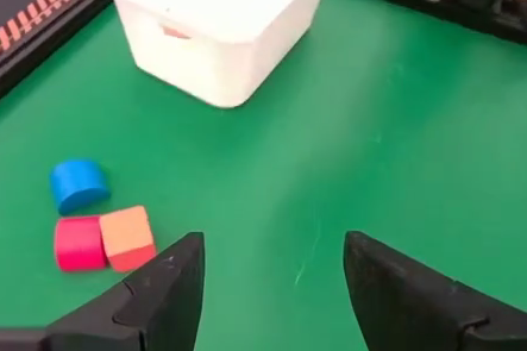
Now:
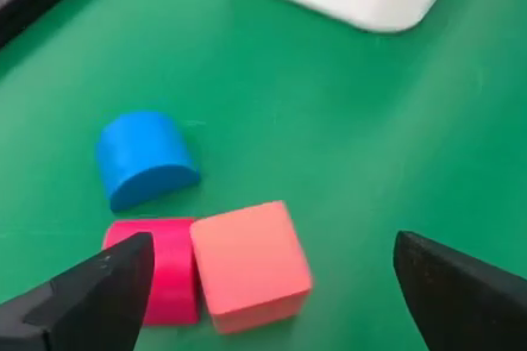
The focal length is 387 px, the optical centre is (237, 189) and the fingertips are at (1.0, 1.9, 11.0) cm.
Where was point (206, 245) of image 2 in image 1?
[105, 228]
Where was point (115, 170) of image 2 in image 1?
[61, 191]
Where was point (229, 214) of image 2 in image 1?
[116, 212]
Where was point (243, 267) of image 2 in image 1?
[122, 236]
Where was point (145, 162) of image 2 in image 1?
[77, 187]
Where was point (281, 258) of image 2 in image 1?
[140, 231]
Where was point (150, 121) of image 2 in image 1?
[80, 165]
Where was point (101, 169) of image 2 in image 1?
[53, 190]
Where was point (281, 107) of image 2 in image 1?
[161, 154]
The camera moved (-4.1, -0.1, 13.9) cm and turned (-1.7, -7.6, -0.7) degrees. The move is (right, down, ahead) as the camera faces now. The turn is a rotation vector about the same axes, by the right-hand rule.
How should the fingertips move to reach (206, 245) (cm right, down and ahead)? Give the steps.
In image 1: (105, 228)
Lens distortion: small
Corrected for the turn = (105, 228) rotated by (1.7, 7.6, 0.7) degrees = (160, 214)
Shift in x = 160 − 206 = -46 px
Pixels from centre = 160 − 237 = -77 px
Depth = (focal length × move right − pixels from centre × move ahead) ÷ shift = (387 × (-4.1) − (-77) × 13.9) ÷ (-46) = (-1586.7 − (-1070.3)) ÷ (-46) = -516.4 ÷ (-46) = 11.2 cm
Right of the camera = (x − centre x) × depth ÷ focal length = (206 − 237) × 11.2 ÷ 387 = -0.9 cm
Down from the camera = (y − centre y) × depth ÷ focal length = (245 − 189) × 11.2 ÷ 387 = 1.6 cm
From the fingertips = (right, down, depth) − fingertips = (-0.9, 1.6, 11.2) − (1.0, 1.9, 11.0) = (-1.9, -0.3, 0.2) cm
Between the fingers? yes
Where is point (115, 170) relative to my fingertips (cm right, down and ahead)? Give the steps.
In image 1: (61, 191)
Lens distortion: small
Corrected for the turn = (61, 191) rotated by (1.7, 7.6, 0.7) degrees = (120, 178)
Shift in y = 178 − 170 = 8 px, too small to triangulate
Depth ≈ 14.3 cm
Right of the camera = (x − centre x) × depth ÷ focal length = (115 − 237) × 14.3 ÷ 387 = -4.5 cm
Down from the camera = (y − centre y) × depth ÷ focal length = (170 − 189) × 14.3 ÷ 387 = -0.7 cm
From the fingertips = (right, down, depth) − fingertips = (-4.5, -0.7, 14.3) − (1.0, 1.9, 11.0) = (-5.5, -2.6, 3.3) cm
Between the fingers? no
